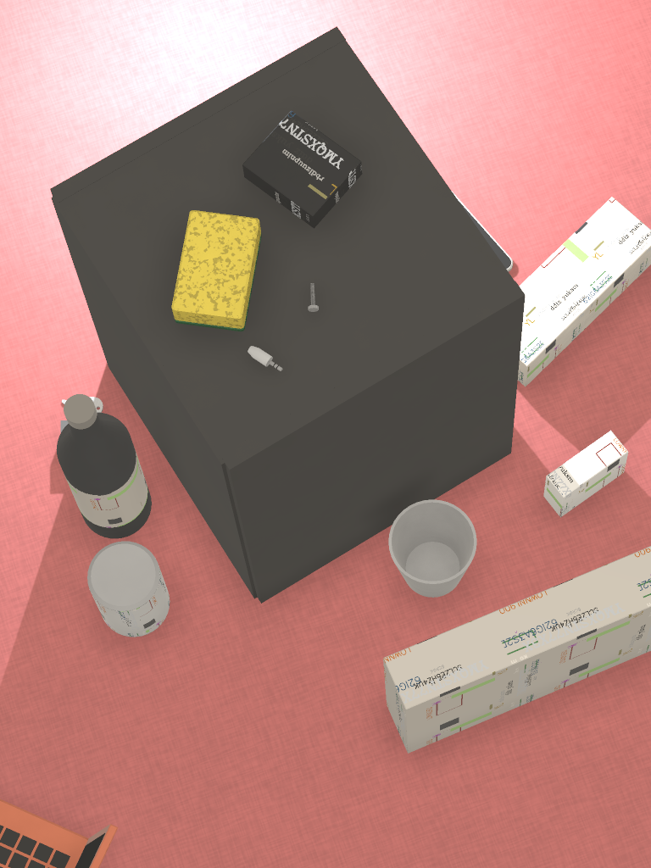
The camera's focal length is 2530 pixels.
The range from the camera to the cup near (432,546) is 2.68 m.
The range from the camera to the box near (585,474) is 2.63 m.
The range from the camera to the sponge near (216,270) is 2.28 m.
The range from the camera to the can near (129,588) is 2.57 m.
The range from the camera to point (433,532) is 2.66 m.
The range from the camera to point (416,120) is 2.85 m.
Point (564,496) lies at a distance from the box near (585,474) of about 0.03 m.
